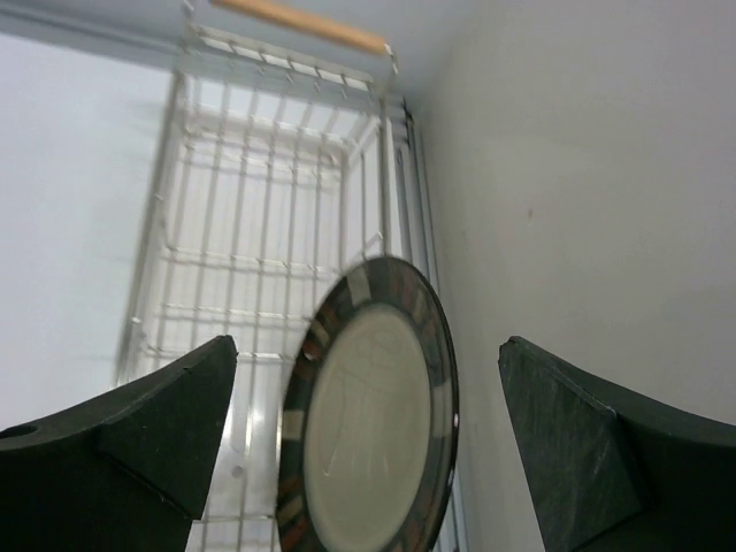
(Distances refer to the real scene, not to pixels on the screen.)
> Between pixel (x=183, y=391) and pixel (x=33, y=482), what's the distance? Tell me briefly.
I get 48 mm.
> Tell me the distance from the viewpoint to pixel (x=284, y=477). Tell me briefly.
354 mm from the camera.
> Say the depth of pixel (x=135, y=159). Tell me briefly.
It's about 451 mm away.
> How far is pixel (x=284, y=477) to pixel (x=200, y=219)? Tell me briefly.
Estimated: 254 mm.
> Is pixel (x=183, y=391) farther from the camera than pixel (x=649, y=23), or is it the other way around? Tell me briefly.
It would be pixel (x=649, y=23).
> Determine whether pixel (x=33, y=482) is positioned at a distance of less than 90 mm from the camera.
Yes.
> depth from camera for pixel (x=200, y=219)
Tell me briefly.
Pixel (x=200, y=219) sits about 443 mm away.
